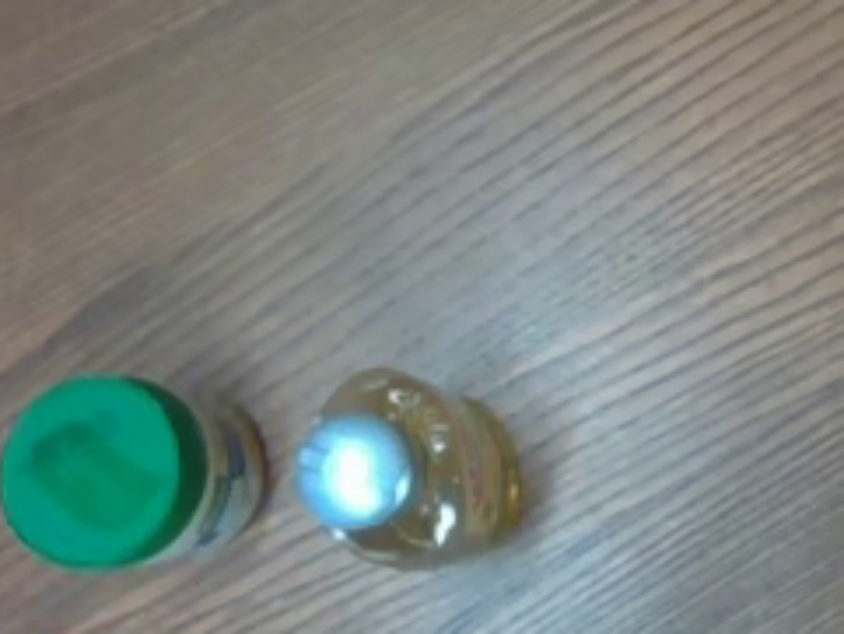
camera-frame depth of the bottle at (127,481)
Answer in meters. I'd say 0.39 m.
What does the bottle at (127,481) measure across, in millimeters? Best guess: 62 mm.
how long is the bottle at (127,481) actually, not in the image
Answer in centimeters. About 9 cm.
